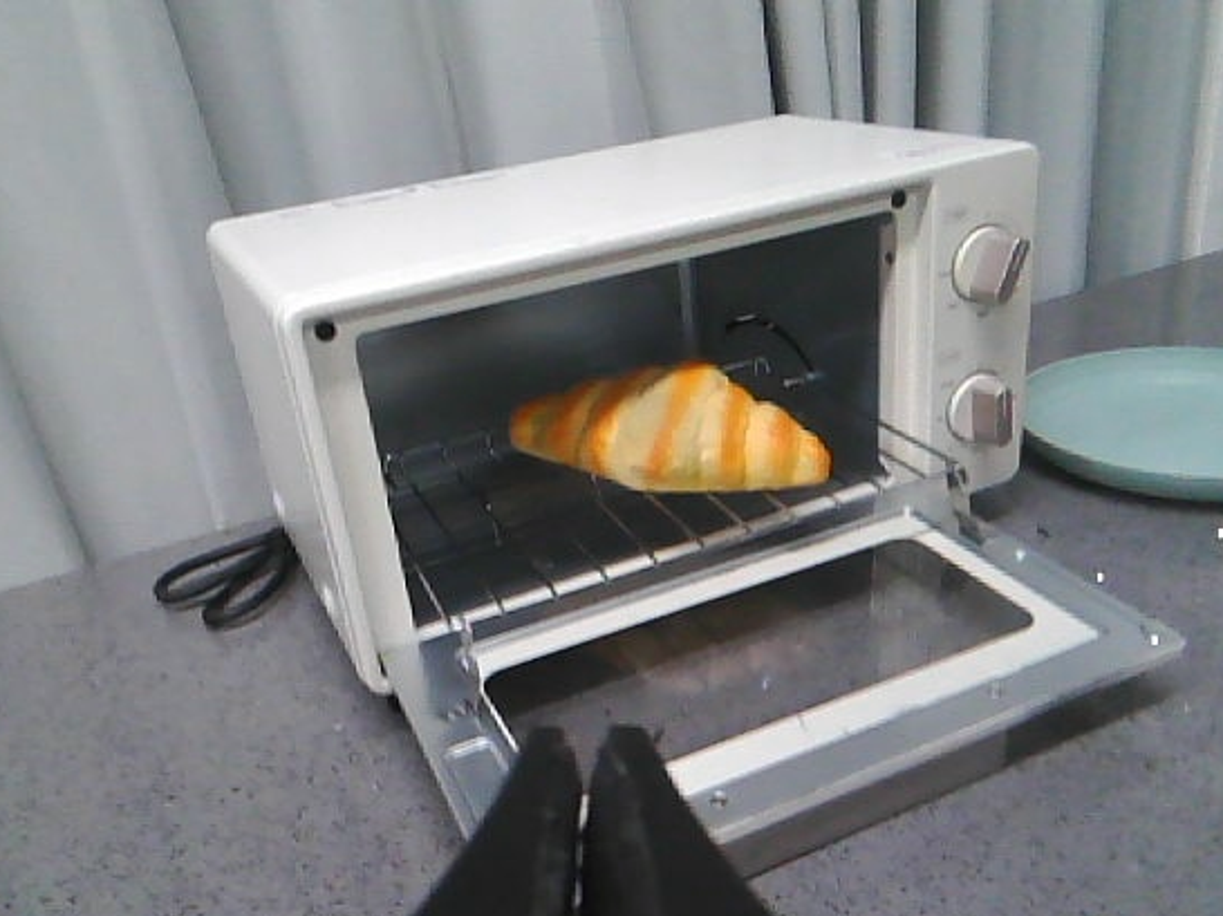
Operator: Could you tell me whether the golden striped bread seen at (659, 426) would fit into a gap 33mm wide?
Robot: Nope.
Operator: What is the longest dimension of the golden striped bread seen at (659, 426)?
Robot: 141mm end to end.
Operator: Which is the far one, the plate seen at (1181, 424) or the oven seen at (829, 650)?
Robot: Probably the plate.
